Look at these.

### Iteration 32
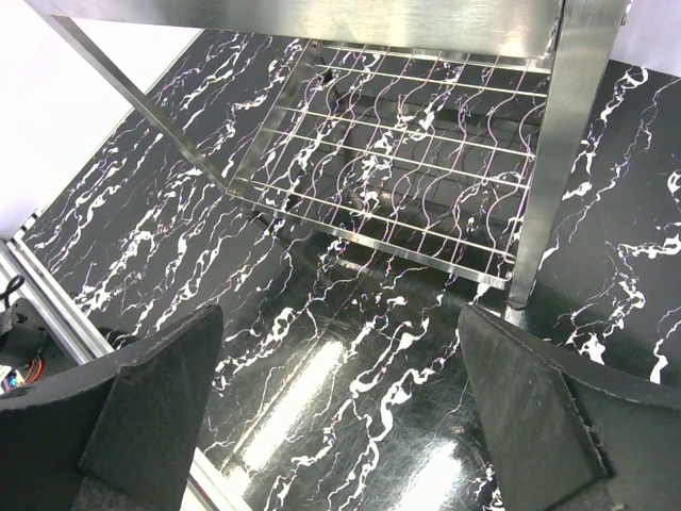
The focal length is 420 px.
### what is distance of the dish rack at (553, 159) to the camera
It's roughly 22.3 cm from the lens.

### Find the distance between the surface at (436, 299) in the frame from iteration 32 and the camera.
The camera is 48.6 cm from the surface at (436, 299) in the frame from iteration 32.


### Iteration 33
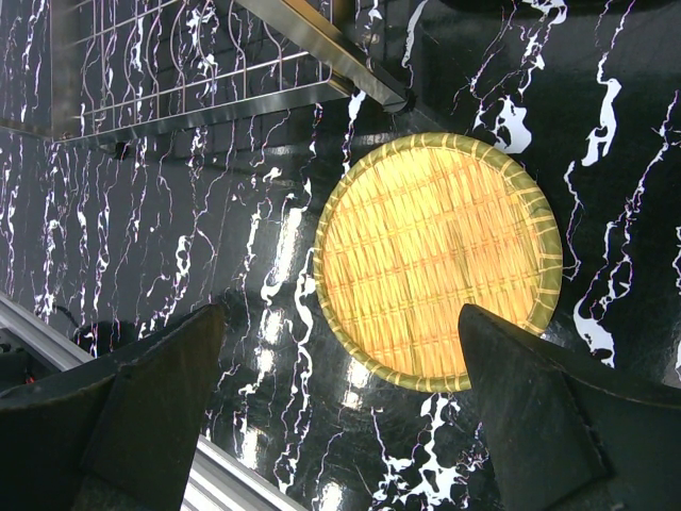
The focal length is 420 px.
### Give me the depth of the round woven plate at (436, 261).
29.7 cm or so.


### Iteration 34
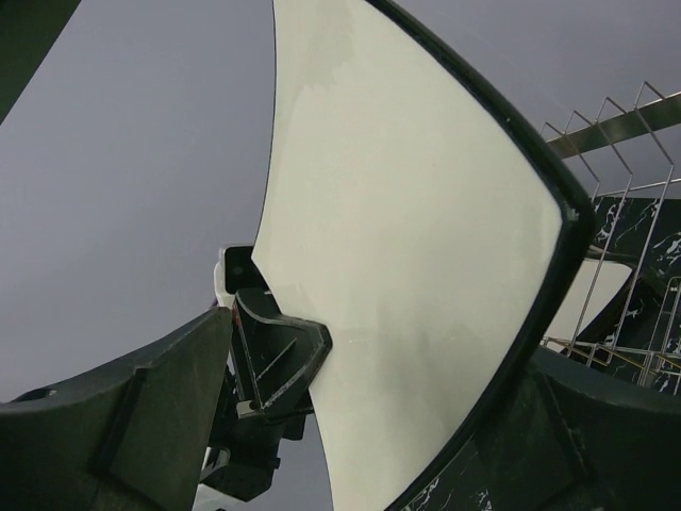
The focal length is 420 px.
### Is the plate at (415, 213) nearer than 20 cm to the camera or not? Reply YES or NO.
YES

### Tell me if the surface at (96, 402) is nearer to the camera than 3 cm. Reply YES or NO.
NO

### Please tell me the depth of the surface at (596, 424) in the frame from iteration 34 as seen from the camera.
Roughly 6.2 cm.

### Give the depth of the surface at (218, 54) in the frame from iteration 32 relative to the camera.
Maybe 77.4 cm.

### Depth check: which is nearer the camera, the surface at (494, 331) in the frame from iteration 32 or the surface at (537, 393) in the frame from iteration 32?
The surface at (537, 393) in the frame from iteration 32.

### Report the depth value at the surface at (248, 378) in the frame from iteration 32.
That's 51.9 cm.

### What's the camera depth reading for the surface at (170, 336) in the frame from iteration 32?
Close to 11.1 cm.

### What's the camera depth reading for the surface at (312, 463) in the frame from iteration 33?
Estimated at 37.1 cm.

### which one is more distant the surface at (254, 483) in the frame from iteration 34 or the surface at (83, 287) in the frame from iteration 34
The surface at (83, 287) in the frame from iteration 34, I'd say.

